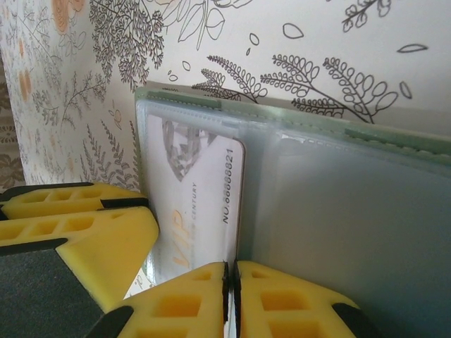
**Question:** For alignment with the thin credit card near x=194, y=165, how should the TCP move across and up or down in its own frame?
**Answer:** Shift 1.3 centimetres left and 3.1 centimetres up.

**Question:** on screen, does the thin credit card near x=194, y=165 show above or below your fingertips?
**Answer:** The thin credit card near x=194, y=165 appears above the fingertips in the shot.

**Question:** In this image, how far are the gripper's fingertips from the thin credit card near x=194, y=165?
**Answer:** Estimated at 3.9 centimetres.

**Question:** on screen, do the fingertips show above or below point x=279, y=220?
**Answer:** The fingertips appear below point x=279, y=220 in the frame.

